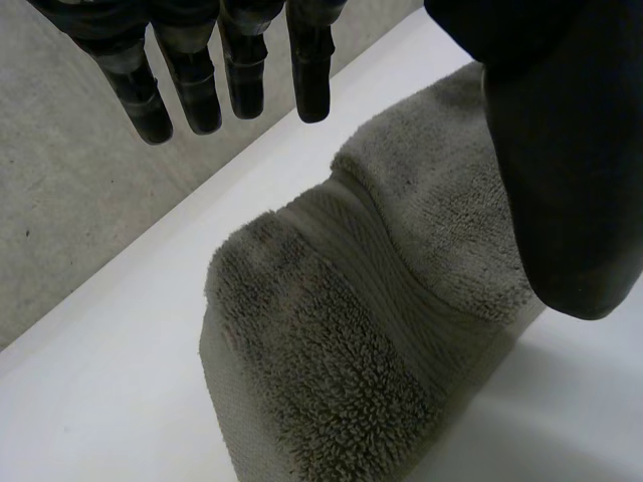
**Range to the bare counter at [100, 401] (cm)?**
around 26.3 cm

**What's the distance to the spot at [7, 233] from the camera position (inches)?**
around 20.8 in

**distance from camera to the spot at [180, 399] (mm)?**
around 227 mm

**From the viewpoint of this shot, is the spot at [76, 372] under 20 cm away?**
no

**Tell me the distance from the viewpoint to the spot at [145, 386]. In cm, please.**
around 25.1 cm

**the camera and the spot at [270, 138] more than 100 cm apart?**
no

